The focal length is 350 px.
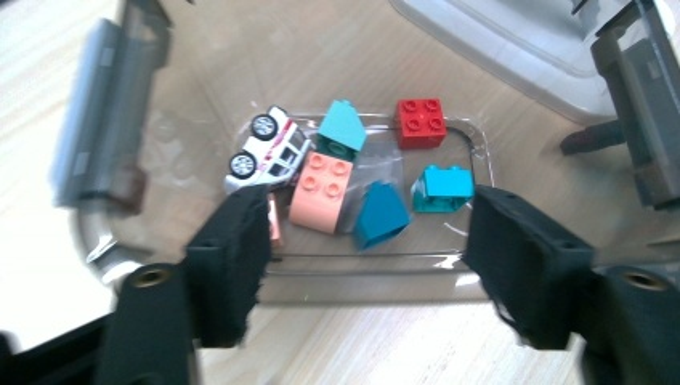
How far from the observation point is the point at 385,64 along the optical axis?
299mm

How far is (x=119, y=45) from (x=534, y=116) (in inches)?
11.64

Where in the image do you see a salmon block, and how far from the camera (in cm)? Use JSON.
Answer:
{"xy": [321, 191], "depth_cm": 22.9}

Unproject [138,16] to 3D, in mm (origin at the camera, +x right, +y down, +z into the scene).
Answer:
(-86, -75, 147)

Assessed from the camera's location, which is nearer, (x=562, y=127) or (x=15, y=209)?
(x=15, y=209)

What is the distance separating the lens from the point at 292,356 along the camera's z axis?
8.70 inches

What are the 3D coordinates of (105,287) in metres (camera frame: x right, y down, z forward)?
(-0.155, 0.063, 0.228)

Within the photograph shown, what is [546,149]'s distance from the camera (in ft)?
0.924

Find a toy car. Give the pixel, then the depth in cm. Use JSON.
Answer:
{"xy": [267, 149], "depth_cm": 21.8}

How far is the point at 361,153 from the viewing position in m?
0.266

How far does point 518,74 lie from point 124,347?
33.1cm

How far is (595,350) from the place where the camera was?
0.208 ft

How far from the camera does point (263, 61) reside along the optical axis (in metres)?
0.292

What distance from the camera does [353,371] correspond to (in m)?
0.220

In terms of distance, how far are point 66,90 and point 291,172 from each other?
20.3 cm

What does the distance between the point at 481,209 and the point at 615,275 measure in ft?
0.113

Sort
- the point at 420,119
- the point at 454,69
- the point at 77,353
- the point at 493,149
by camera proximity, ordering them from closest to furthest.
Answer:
the point at 77,353 → the point at 420,119 → the point at 493,149 → the point at 454,69

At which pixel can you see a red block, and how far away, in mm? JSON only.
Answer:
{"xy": [420, 122], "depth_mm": 253}

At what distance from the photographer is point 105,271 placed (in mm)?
109

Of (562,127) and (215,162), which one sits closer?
(215,162)
